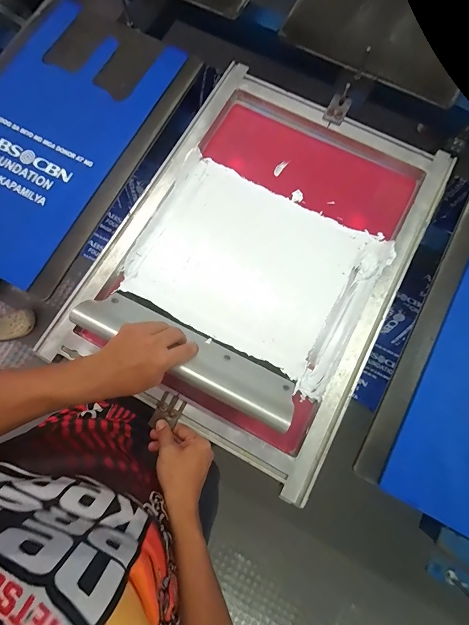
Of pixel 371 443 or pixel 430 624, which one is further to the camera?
pixel 430 624

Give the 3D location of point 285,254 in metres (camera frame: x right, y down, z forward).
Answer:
(0.095, -0.108, 0.573)

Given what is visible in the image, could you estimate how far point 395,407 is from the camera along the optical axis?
1.664ft

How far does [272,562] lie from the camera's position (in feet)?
3.966

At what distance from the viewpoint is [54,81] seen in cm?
64.0

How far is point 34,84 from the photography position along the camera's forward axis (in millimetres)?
640

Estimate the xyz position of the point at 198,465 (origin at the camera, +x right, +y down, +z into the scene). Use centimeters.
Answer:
(-4.7, 20.1, 39.9)

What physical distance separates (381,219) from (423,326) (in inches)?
8.28

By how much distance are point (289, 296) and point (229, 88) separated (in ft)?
1.445

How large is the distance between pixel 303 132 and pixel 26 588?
717 millimetres

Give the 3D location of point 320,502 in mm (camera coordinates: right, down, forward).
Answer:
(366, 807, 1295)

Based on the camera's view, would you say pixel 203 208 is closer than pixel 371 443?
No

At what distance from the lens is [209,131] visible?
61.5 centimetres

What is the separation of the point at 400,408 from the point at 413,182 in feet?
1.365

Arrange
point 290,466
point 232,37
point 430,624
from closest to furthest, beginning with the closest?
point 290,466, point 232,37, point 430,624

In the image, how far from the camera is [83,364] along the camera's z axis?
355 millimetres

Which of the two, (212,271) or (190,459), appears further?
(212,271)

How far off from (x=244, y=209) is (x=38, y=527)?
532 mm

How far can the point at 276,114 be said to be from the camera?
61.5 cm

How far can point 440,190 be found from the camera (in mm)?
559

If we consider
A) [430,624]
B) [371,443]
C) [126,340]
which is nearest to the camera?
[126,340]

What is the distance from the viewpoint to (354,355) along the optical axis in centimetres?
49.3

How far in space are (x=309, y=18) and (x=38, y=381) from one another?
89.8cm
